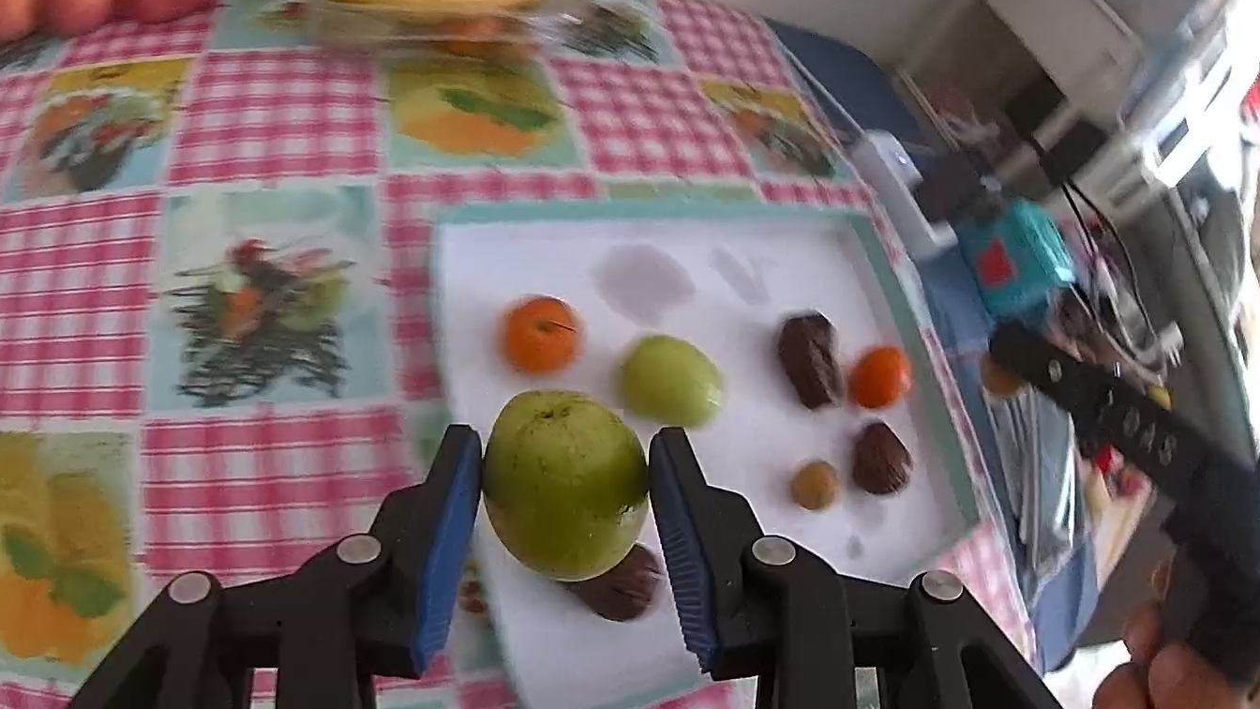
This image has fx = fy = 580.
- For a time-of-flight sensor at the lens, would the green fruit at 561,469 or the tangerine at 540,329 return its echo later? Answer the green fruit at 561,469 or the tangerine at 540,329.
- the tangerine
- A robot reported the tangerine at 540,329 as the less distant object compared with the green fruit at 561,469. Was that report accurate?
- no
